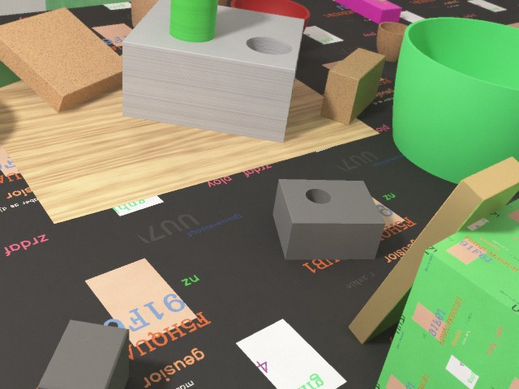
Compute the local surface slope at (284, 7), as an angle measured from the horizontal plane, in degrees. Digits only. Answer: 82
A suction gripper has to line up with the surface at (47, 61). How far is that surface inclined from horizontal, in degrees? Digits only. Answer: 23
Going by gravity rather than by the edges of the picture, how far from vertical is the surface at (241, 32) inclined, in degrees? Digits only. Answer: 90
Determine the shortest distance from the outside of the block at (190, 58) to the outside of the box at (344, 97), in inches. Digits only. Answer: 1.3
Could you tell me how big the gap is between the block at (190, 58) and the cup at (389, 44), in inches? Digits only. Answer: 6.0
